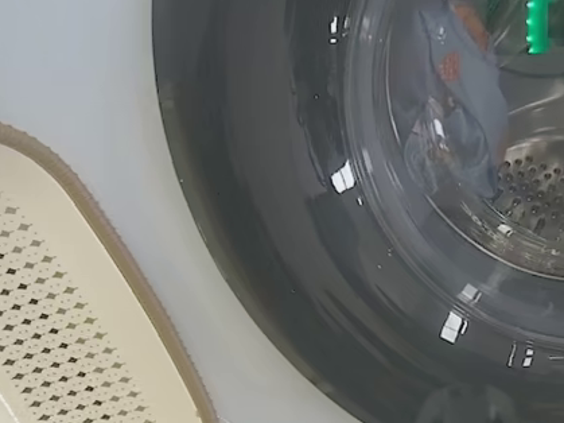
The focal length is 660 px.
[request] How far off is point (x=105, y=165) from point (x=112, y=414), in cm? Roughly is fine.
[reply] 19 centimetres.
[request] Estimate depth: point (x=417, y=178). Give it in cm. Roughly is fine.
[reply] 47 centimetres.
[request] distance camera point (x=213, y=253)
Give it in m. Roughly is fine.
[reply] 0.48 metres.
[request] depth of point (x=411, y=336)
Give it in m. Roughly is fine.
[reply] 0.43 metres.
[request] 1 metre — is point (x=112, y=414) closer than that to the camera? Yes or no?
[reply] Yes.
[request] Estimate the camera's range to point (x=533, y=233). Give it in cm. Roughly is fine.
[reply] 44 centimetres.
